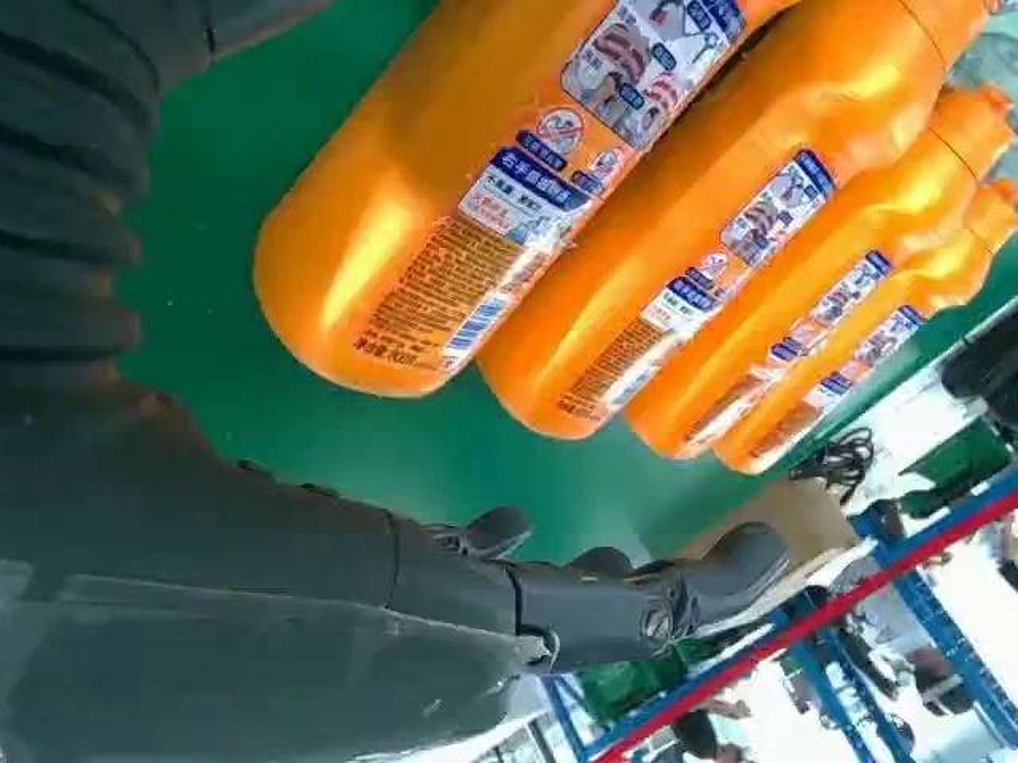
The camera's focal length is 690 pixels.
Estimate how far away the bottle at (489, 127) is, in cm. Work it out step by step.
Physical size ≈ 7.5 cm
Endpoints: (404, 49), (586, 215)
Size in pixels = √((586 − 404)² + (215 − 49)²) = 246 px
Depth = focal length × physical size ÷ size in pixels = 690 × 7.5 ÷ 246 = 21.0 cm
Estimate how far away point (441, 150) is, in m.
0.201
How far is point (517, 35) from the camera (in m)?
0.190
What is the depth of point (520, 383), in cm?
31.8
